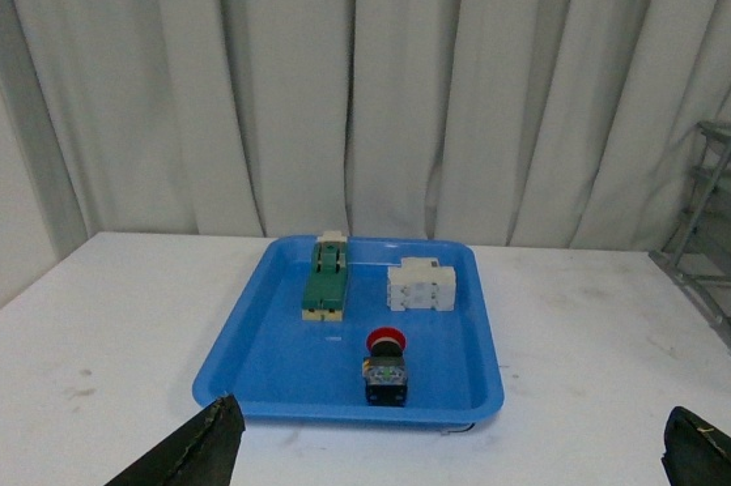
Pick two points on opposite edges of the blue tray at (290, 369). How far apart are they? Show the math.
Actual size ~ 26.0 cm
Edges: (225, 324), (490, 336)
Apparent size = sqrt((490 - 225)**2 + (336 - 324)**2) = 265 px
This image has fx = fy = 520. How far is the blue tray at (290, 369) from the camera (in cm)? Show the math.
Distance from the camera = focal length * actual size / apparent size = 520 * 26.0 / 265 = 51.0 cm
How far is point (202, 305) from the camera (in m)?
0.60
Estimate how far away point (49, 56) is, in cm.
60.1
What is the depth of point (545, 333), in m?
0.57
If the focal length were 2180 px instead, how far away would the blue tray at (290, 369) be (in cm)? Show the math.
Distance from the camera = focal length * actual size / apparent size = 2180 * 26.0 / 265 = 213.9 cm
